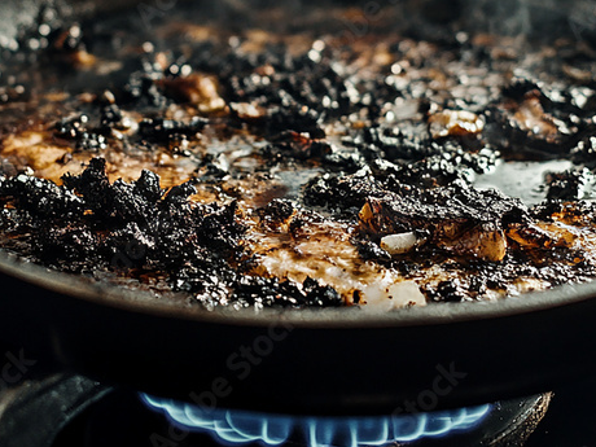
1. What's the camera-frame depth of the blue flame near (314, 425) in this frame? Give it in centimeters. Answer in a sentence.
The z-distance from the camera to the blue flame near (314, 425) is 37.3 cm.
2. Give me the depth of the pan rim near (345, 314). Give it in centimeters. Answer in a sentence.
The image puts the pan rim near (345, 314) at a depth of 32.1 cm.
